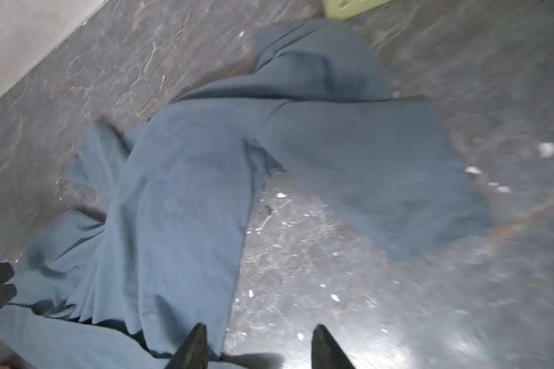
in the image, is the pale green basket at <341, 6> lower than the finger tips no
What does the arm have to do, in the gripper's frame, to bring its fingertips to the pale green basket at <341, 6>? 7.5 cm to the right, 13.8 cm up, 19.8 cm forward
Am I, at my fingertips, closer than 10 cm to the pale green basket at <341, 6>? no
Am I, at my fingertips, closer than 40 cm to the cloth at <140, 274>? yes
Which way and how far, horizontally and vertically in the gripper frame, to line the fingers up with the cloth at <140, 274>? 14.9 cm to the left, 12.5 cm down
